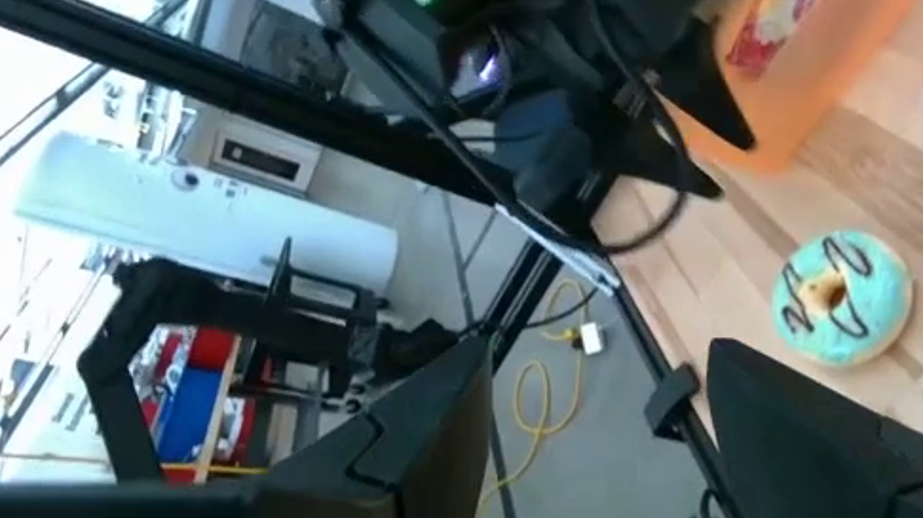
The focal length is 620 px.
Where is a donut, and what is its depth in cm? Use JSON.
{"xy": [846, 298], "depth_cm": 34.7}
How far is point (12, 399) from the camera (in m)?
3.760
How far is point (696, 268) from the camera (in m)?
0.508
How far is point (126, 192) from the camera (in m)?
3.616
